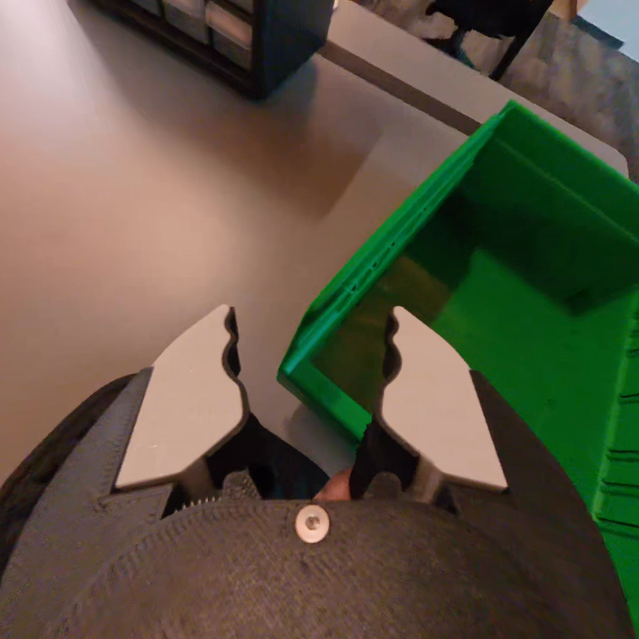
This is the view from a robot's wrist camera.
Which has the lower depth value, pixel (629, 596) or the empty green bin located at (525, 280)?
Pixel (629, 596).
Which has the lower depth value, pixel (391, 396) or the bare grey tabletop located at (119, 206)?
Pixel (391, 396).
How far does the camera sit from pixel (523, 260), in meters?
0.313 meters.
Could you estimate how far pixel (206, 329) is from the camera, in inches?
4.2 inches.
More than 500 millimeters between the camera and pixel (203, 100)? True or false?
False.
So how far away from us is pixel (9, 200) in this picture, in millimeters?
212 millimeters.
